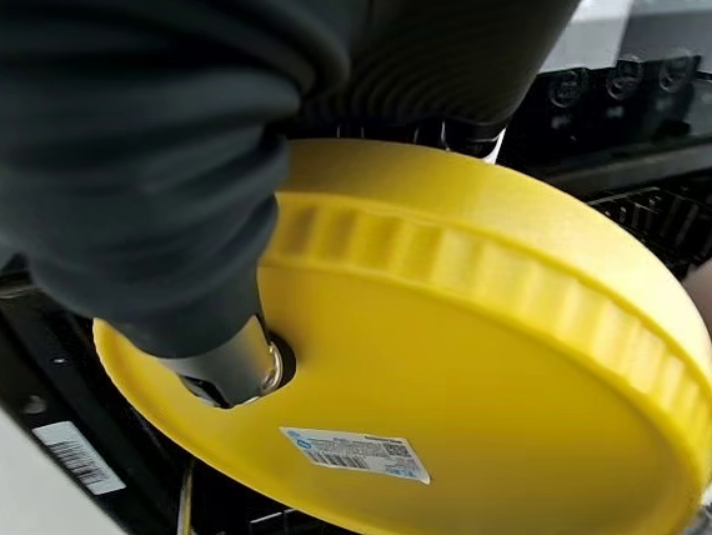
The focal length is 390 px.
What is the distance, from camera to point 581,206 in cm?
9.4

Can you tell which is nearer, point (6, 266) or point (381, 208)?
point (381, 208)

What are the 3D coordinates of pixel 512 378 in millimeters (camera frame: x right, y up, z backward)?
(41, -29, -104)

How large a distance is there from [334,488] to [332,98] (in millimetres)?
183

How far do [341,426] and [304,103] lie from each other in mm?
120

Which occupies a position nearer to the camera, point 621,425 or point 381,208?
point 381,208

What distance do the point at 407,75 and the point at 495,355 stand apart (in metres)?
0.067

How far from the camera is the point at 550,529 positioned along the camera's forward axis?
0.164m

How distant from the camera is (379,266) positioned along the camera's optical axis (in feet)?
0.251

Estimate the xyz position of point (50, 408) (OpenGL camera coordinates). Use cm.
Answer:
(-14.9, -6.9, -18.6)

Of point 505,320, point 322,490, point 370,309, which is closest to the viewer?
point 505,320

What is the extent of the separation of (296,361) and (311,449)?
0.218ft

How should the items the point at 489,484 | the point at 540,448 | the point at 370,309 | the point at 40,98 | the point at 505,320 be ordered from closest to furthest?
the point at 40,98
the point at 505,320
the point at 370,309
the point at 540,448
the point at 489,484

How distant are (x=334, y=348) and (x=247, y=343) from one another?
0.039m

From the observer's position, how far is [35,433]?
191mm

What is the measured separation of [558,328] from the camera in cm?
7.8

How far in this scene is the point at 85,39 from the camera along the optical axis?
0.041 m

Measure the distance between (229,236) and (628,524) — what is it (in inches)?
6.83

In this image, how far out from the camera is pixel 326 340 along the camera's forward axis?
4.53 inches

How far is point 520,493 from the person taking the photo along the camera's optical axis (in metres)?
0.157

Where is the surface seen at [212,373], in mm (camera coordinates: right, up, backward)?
(-30, -22, -80)

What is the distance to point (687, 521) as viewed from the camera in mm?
121
